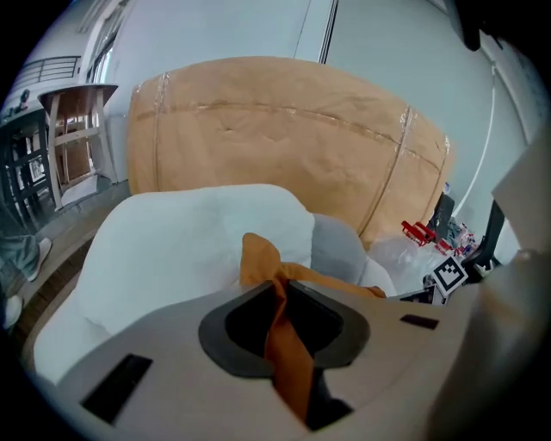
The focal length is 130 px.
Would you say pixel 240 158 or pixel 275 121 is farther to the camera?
pixel 240 158

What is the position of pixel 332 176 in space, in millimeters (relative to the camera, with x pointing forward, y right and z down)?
(508, 235, -177)

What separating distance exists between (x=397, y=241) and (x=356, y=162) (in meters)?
0.368

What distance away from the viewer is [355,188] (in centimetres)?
51.2

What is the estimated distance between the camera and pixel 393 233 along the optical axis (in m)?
0.438

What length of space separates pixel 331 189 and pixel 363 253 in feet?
0.966

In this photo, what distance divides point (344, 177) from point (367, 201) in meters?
0.165

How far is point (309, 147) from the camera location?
0.470 metres

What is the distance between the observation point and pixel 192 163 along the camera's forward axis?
55.0 centimetres

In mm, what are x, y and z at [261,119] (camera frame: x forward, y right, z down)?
(440, -61, -392)

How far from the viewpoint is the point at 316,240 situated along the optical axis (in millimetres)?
323

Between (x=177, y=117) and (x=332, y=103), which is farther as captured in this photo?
(x=177, y=117)

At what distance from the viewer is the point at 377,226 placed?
22.26 inches

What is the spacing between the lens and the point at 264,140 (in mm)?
480

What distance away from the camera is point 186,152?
529mm

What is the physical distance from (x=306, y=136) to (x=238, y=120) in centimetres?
28.6
